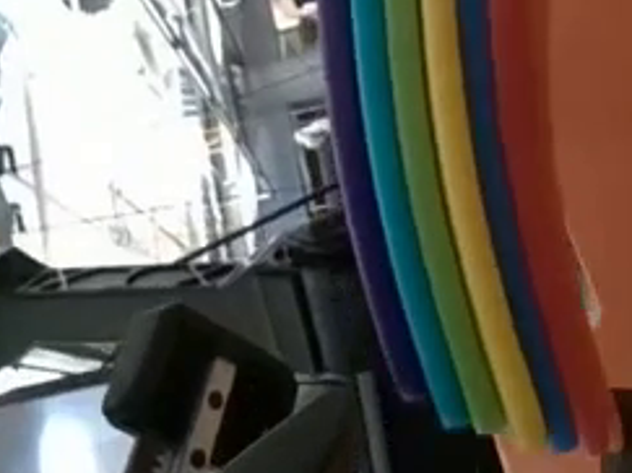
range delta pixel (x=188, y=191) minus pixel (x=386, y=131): 4.603 m.
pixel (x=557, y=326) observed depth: 0.086 m.
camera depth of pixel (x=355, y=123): 0.086 m.
